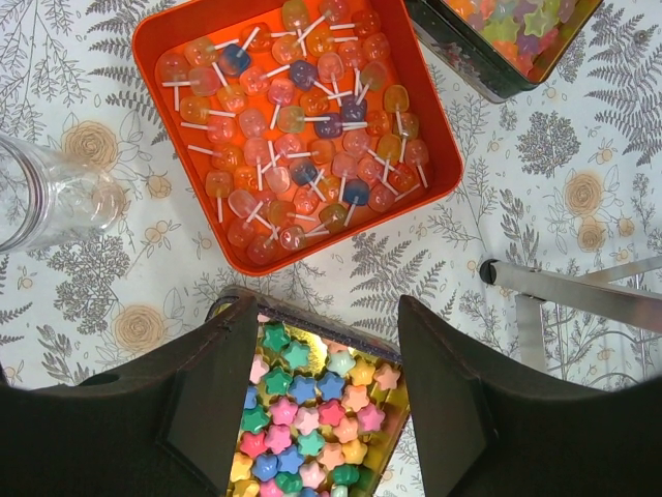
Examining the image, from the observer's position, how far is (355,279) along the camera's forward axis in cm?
35.2

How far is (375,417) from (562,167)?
0.920ft

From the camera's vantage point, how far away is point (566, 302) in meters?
0.27

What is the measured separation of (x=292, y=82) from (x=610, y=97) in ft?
0.96

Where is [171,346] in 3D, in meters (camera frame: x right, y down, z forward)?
(-0.038, 0.022, 0.096)

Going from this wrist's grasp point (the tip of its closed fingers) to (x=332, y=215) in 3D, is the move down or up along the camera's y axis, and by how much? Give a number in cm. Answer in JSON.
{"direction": "up", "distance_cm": 5.0}

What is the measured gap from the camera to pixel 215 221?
0.968ft

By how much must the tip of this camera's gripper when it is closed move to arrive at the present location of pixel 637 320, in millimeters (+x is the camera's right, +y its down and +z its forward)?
(170, 18, 71)

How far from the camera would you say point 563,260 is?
38.0 centimetres

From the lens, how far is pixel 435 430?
0.10 metres

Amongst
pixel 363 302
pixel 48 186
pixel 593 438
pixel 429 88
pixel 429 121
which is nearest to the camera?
pixel 593 438

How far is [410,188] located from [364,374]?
0.16 meters

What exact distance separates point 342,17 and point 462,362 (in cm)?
31.8

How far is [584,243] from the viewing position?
0.38 meters

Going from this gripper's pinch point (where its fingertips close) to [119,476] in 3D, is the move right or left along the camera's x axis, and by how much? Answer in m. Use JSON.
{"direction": "left", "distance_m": 0.030}

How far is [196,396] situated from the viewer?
84mm

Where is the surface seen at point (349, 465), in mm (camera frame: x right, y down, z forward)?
(15, 185, 352)

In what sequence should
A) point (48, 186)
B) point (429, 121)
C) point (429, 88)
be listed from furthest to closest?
1. point (429, 121)
2. point (429, 88)
3. point (48, 186)

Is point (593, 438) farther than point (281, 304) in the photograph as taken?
No

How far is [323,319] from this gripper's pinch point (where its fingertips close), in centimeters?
19.2

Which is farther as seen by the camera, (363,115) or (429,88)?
(363,115)

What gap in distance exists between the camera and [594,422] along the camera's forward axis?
0.144 ft

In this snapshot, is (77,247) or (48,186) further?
(77,247)

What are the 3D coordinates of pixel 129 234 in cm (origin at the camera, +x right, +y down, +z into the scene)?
(-16.0, -1.5, 32.0)

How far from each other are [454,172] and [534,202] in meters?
0.11

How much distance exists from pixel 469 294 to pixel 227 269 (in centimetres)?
21.5

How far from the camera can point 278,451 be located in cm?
33.7
